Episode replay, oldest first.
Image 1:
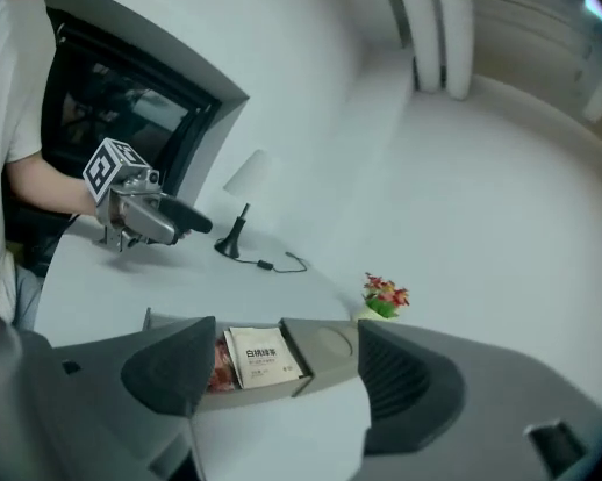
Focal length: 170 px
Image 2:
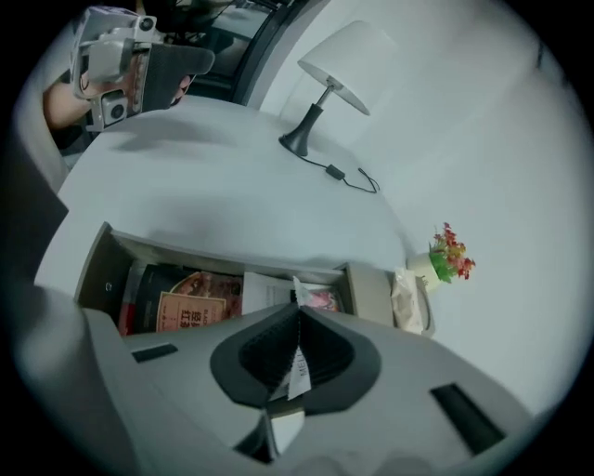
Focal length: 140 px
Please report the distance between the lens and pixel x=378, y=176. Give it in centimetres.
around 70.2 cm

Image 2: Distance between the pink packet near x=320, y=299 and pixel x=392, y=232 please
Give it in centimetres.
around 44.5 cm

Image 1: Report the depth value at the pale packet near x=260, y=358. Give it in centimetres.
around 21.3 cm

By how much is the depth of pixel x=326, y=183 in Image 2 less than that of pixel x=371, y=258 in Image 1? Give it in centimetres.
73.1 cm

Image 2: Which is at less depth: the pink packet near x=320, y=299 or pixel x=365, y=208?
the pink packet near x=320, y=299

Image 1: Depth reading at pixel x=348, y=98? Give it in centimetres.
around 107.8 cm

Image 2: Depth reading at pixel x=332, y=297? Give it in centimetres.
around 13.3 cm

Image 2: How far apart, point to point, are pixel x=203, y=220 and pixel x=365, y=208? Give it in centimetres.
around 42.2 cm

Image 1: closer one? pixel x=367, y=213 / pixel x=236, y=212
pixel x=236, y=212

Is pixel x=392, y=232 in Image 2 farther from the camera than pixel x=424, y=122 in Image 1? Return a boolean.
false

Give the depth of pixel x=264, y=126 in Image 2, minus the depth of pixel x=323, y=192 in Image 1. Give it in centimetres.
-70.6 cm

